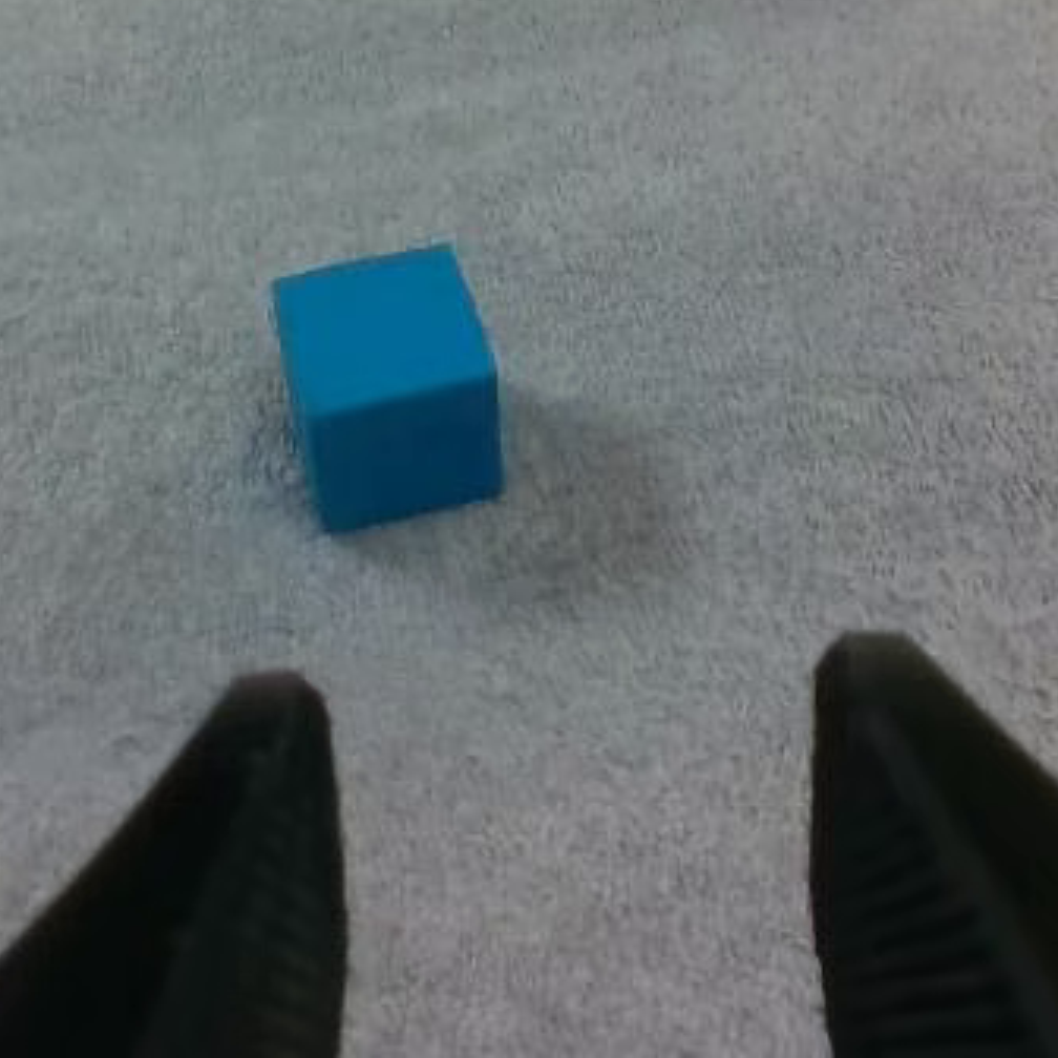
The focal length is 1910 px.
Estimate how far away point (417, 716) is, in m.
0.351
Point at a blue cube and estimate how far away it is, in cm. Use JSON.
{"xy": [385, 351], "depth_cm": 36.4}
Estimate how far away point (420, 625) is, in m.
0.365
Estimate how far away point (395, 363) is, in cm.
36.2
